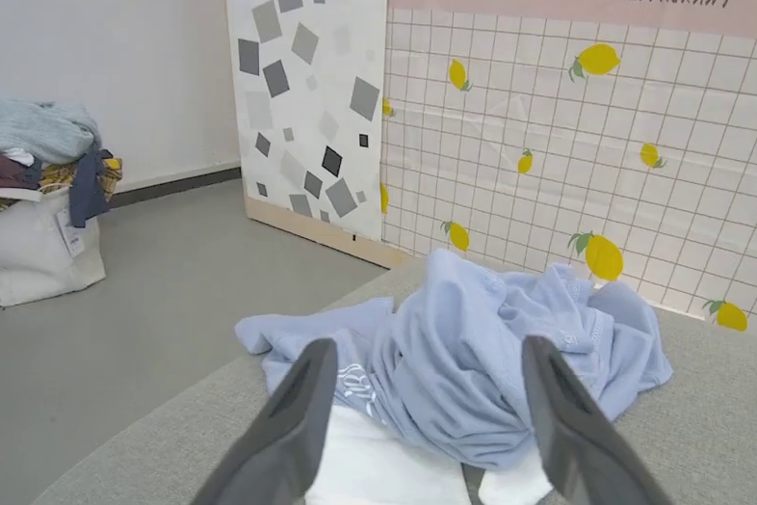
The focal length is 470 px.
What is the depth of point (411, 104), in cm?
106.2
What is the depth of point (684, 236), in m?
0.871
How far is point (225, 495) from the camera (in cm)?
6.9
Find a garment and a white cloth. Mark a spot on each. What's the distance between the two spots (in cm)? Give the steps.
Garment: pixel (428, 357), depth ≈ 25.5 cm
White cloth: pixel (513, 489), depth ≈ 24.7 cm
Difference in the image plane ≈ 8.2 cm
Depth difference = 25.5 - 24.7 = 0.8 cm
Straight-line distance = √(difference in the image plane² + depth difference²) = √(8.2² + 0.8²) = 8.2 cm
